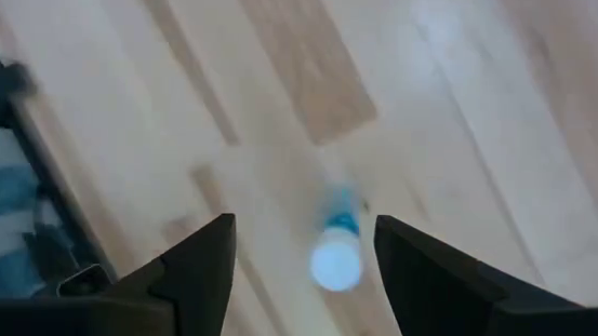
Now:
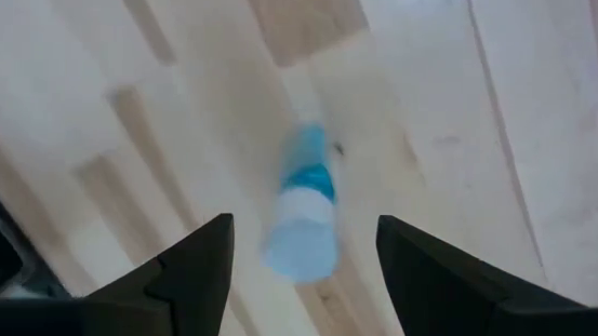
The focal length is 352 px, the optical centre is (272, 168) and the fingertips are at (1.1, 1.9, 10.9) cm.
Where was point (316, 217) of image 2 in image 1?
[345, 245]
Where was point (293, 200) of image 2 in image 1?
[328, 237]
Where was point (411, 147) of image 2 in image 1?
[421, 201]
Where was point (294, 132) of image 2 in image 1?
[329, 194]
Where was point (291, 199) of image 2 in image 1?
[326, 237]
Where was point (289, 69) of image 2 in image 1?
[323, 147]
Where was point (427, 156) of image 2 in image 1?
[434, 207]
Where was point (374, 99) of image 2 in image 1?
[389, 166]
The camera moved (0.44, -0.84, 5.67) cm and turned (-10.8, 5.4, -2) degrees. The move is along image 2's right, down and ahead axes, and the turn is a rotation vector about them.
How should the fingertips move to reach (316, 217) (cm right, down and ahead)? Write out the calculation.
In image 1: (345, 245)
Lens distortion: small
With the camera's turn undone = (345, 245) rotated by (10.8, -5.4, 2) degrees = (308, 179)
Disparity in y = 179 - 217 = -38 px
Pixels from centre = 179 - 168 = 11 px
Depth = (focal length × move down - pixels from centre × move ahead) / disparity = (352 × (-0.84) - 11 × 5.67) / (-38) = (-295.68 - 62.37) / (-38) = -358.05 / (-38) = 9.4 cm
Right of the camera = (x - centre x) × depth / focal length = (316 - 272) × 9.4 / 352 = 1.2 cm
Down from the camera = (y - centre y) × depth / focal length = (217 - 168) × 9.4 / 352 = 1.3 cm
From the fingertips = (right, down, depth) - fingertips = (1.2, 1.3, 9.4) - (1.1, 1.9, 10.9) = (0.1, -0.6, -1.5) cm
Between the fingers? maybe
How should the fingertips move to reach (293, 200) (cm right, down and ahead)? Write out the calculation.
In image 1: (328, 237)
Lens distortion: small
With the camera's turn undone = (328, 237) rotated by (10.8, -5.4, 2) degrees = (292, 171)
Disparity in y = 171 - 200 = -29 px
Pixels from centre = 171 - 168 = 3 px
Depth = (focal length × move down - pixels from centre × move ahead) / disparity = (352 × (-0.84) - 3 × 5.67) / (-29) = (-295.68 - 17.01) / (-29) = -312.69 / (-29) = 10.8 cm
Right of the camera = (x - centre x) × depth / focal length = (293 - 272) × 10.8 / 352 = 0.6 cm
Down from the camera = (y - centre y) × depth / focal length = (200 - 168) × 10.8 / 352 = 1.0 cm
From the fingertips = (right, down, depth) - fingertips = (0.6, 1.0, 10.8) - (1.1, 1.9, 10.9) = (-0.5, -0.9, -0.1) cm
Between the fingers? yes
